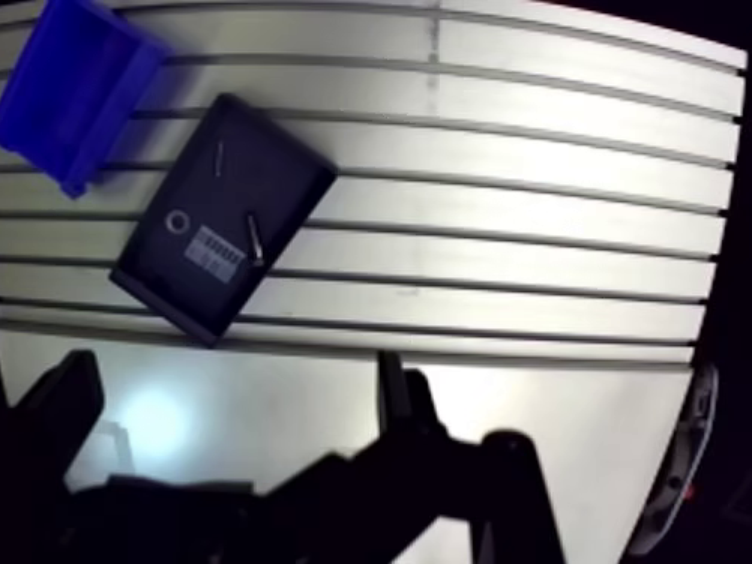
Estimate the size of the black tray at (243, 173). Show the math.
Actual size: about 20.8 cm
Edges: (152, 310), (281, 131)
Size in the image = sqrt((281 - 152)^2 + (310 - 131)^2) = 221 px
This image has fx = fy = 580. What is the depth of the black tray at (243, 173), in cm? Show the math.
Depth = focal length * actual size / size in the image = 580 * 20.8 / 221 = 54.6 cm
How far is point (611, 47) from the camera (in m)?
0.45
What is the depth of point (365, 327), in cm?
56.9
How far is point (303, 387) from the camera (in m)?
0.58
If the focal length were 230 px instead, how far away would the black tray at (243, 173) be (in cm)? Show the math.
Depth = focal length * actual size / size in the image = 230 * 20.8 / 221 = 21.6 cm
